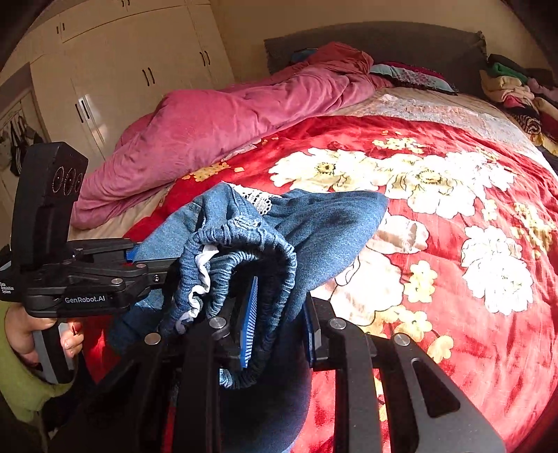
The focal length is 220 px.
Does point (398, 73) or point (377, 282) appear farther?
point (398, 73)

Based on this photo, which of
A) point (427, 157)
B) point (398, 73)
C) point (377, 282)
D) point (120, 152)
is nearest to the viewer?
point (377, 282)

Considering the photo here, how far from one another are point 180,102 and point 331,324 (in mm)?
507

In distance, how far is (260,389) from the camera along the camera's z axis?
9.3 centimetres

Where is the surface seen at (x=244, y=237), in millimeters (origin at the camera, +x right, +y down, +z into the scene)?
(-15, 4, 100)

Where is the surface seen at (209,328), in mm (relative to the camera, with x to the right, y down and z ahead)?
(-26, 38, 72)

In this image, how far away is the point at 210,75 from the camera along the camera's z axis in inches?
80.70

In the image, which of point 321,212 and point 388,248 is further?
point 388,248

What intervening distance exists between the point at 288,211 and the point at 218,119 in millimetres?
380

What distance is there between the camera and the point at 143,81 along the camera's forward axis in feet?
4.827

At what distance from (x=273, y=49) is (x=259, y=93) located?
6.033 ft

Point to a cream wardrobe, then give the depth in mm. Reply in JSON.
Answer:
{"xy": [140, 70], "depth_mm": 1376}

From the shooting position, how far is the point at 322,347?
0.068m

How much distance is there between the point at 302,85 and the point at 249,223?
0.695 meters

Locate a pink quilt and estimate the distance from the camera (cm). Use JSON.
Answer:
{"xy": [216, 125], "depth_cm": 43.3}

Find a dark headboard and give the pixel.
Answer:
(384,38)

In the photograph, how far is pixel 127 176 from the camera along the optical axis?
0.392 metres

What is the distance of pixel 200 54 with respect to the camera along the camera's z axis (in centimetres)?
180.2

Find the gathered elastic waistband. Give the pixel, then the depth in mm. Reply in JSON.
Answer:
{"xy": [244, 251], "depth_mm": 106}

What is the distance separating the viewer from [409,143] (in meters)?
0.323

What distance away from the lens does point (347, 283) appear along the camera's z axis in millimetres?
166
